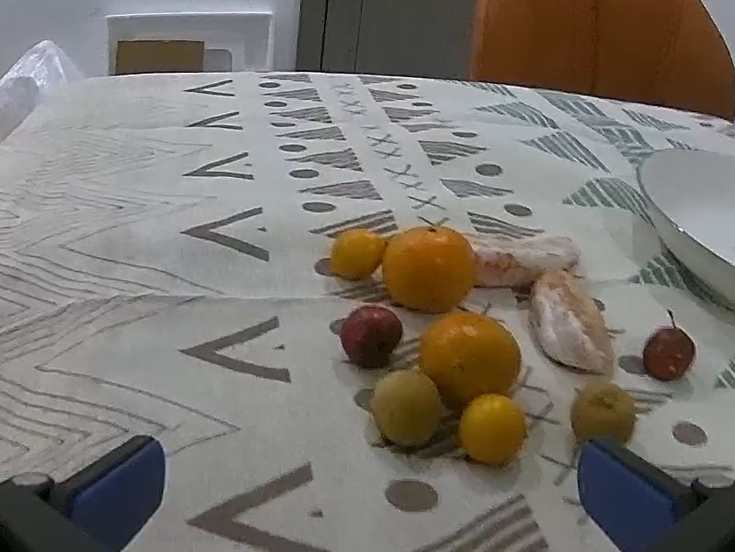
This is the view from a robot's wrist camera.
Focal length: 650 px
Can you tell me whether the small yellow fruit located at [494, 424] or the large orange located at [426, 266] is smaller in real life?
the small yellow fruit
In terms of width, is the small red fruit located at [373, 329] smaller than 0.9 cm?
nope
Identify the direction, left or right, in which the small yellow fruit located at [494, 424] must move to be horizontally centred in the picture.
left
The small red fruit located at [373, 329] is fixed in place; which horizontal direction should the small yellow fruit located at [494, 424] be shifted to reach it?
left
